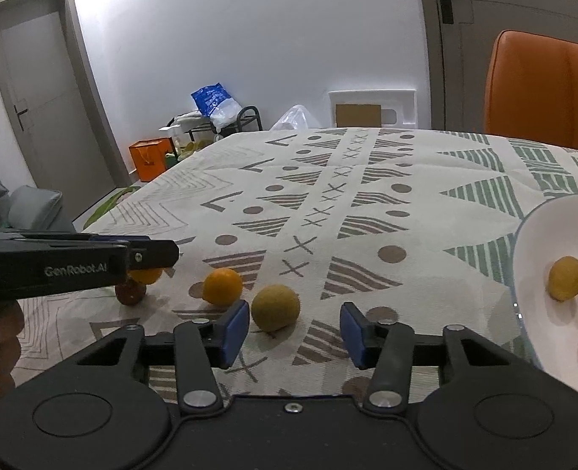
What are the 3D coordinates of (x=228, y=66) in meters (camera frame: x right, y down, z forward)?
(-0.370, -1.020, 1.704)

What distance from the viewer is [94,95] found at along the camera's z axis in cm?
203.7

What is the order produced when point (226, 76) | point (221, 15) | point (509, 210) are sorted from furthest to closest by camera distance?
1. point (226, 76)
2. point (221, 15)
3. point (509, 210)

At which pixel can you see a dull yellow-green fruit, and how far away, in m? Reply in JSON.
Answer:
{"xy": [275, 308], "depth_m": 0.169}

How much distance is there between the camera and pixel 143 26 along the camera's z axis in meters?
1.733

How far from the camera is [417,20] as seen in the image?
1.136 m

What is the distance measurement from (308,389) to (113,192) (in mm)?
2864

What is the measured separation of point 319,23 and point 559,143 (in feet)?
4.346

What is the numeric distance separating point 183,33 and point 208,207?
6.421ft

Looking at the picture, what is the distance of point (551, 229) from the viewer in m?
0.149

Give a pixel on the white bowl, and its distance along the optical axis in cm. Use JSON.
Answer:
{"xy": [539, 223], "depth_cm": 14.9}

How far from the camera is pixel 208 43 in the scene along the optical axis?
1.653 meters

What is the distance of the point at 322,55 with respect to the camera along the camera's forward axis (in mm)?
1449

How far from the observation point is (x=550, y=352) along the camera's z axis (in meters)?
0.102

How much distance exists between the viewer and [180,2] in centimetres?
152.6

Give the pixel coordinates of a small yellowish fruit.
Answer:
[565,278]

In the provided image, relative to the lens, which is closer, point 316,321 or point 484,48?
point 316,321

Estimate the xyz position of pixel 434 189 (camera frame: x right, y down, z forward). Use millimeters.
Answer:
(128, -39, 257)

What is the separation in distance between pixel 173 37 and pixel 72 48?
1007mm

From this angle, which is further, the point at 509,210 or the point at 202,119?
the point at 202,119
